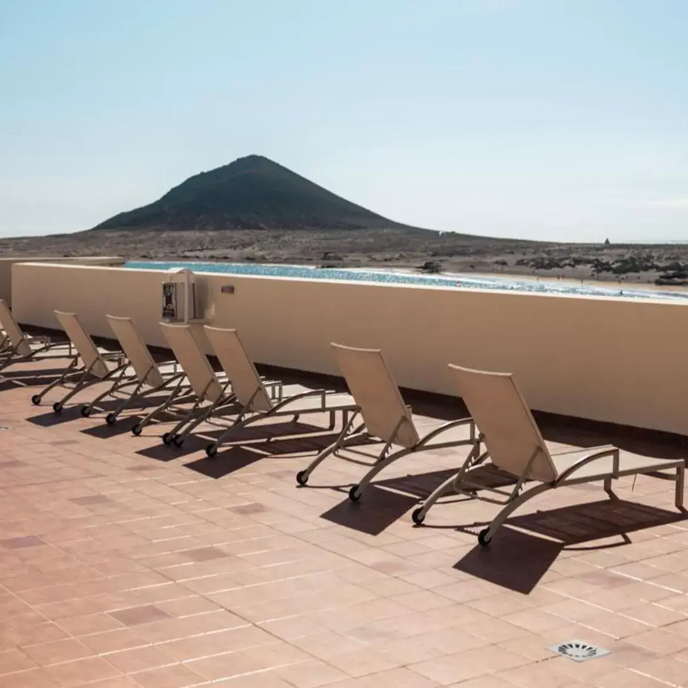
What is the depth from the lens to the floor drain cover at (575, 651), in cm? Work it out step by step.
Edge pixels: (555, 645), (603, 655)
True span parallel to the image plane: about 17.5 cm
Span in the image = sqrt((603 - 555)^2 + (655 - 645)^2) = 49 px
Focal length: about 1070 px
Depth = focal length * true span / span in the image = 1070 * 17.5 / 49 = 382.1 cm
